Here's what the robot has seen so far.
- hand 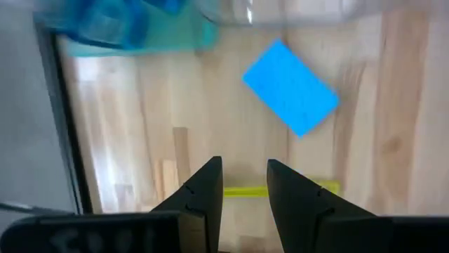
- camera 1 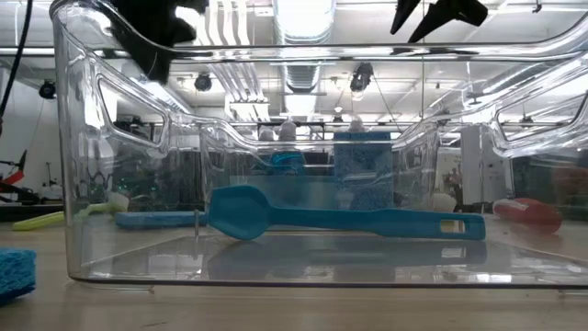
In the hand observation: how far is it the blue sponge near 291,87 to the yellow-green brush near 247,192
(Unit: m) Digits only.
0.151

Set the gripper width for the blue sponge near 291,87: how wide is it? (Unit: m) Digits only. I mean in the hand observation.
0.063

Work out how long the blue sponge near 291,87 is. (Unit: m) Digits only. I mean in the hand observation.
0.106

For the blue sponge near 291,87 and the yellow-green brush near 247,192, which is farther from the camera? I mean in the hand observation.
yellow-green brush

